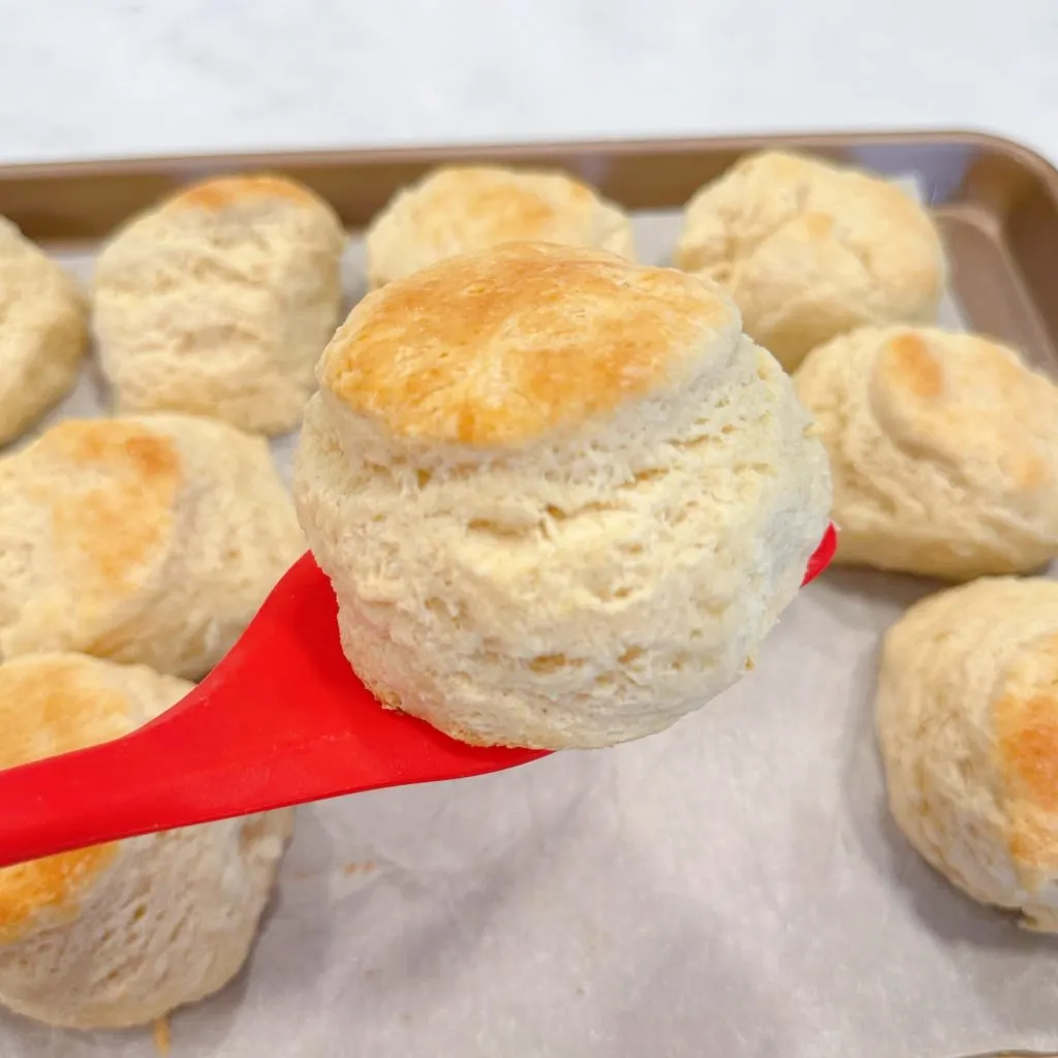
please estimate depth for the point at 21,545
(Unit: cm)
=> 28.2 centimeters
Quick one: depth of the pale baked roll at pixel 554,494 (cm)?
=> 19.1 centimeters
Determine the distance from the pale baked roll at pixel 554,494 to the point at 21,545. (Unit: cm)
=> 13.6 centimeters
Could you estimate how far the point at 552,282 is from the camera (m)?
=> 0.199 meters
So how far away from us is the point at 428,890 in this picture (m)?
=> 0.279 meters
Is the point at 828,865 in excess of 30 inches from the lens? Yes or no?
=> no
